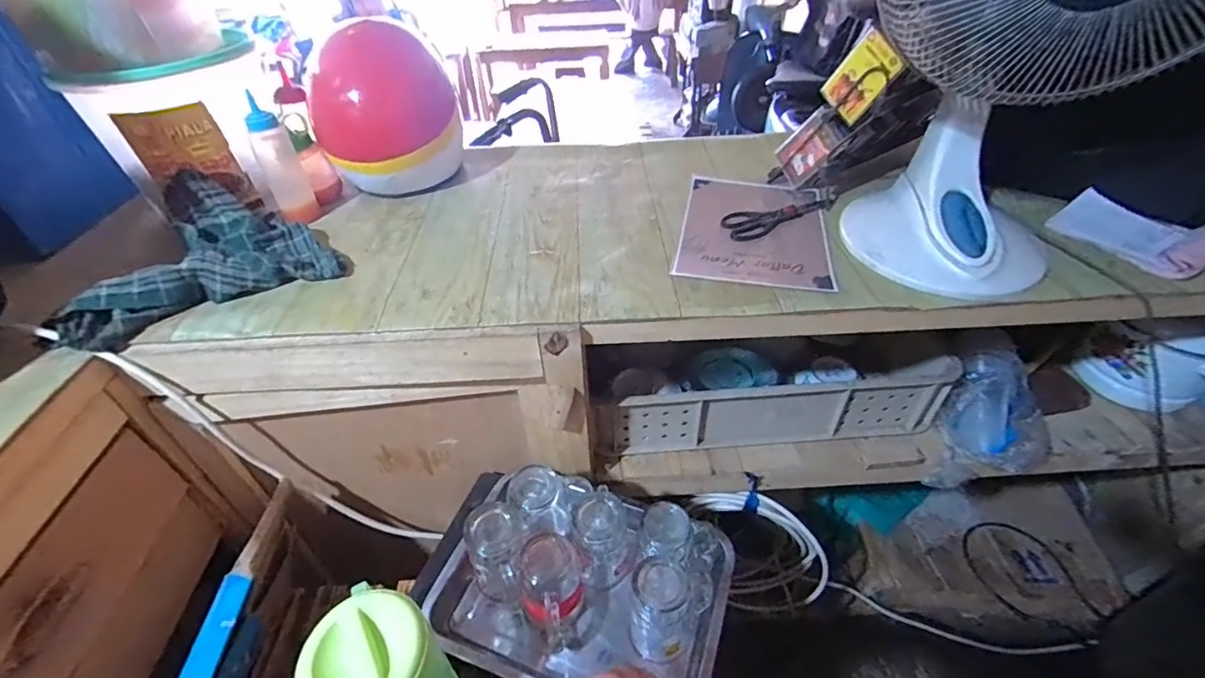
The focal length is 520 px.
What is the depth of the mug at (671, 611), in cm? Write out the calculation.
Edge pixels: (661, 557), (661, 665)
Real size across the line of sight: about 12.8 cm
Apparent size = 665 - 557 = 108 px
Distance = focal length * real size / apparent size = 520 * 12.8 / 108 = 61.6 cm
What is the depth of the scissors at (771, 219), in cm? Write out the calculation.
Edge pixels: (721, 227), (836, 196)
Real size across the line of sight: about 18.5 cm
Apparent size = sqrt((836 - 721)^2 + (227 - 196)^2) = 119 px
Distance = focal length * real size / apparent size = 520 * 18.5 / 119 = 80.8 cm
